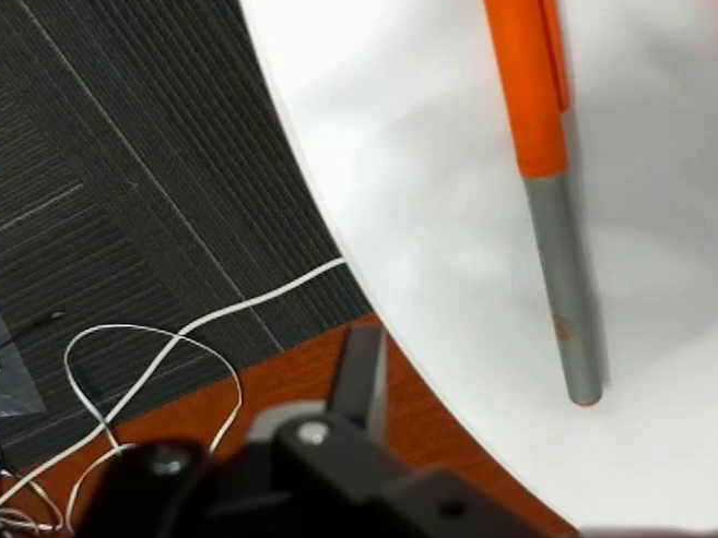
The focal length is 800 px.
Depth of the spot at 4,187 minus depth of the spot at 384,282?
0.799 m
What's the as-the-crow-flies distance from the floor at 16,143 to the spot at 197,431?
0.467 m
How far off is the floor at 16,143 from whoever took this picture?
1.018 m
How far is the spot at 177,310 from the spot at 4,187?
0.256 m
